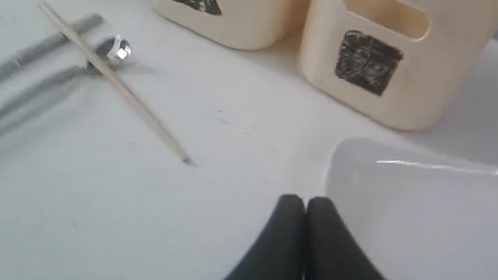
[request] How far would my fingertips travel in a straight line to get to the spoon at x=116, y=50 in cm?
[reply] 35.8 cm
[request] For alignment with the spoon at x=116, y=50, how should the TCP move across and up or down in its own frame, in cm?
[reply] left: 16.5 cm; down: 3.3 cm
